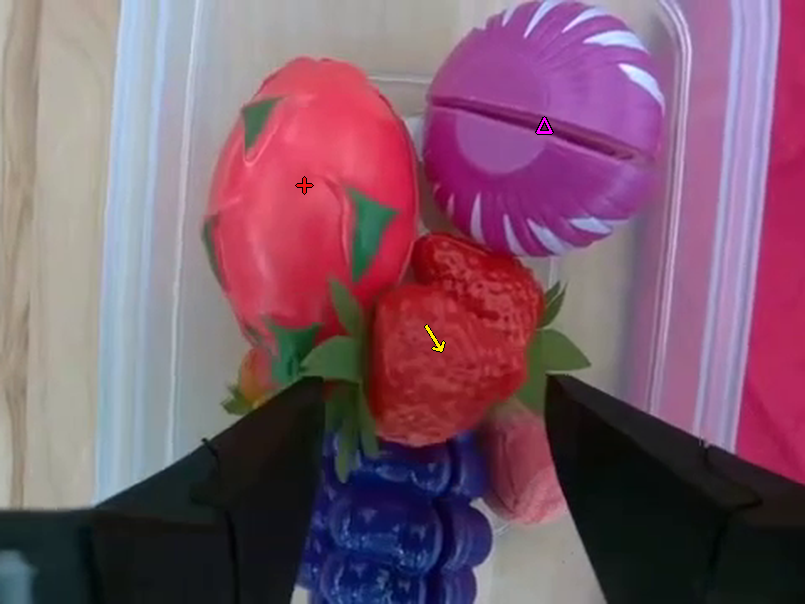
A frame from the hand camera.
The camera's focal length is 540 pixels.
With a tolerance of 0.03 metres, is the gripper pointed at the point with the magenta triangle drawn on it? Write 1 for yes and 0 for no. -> 0
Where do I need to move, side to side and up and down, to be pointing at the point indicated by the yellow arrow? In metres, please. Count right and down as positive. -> [+0.002, -0.009]
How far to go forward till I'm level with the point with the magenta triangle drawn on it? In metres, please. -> 0.020
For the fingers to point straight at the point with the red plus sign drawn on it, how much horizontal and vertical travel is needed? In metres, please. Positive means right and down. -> [-0.025, -0.041]
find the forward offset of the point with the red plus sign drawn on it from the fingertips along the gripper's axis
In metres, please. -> 0.010
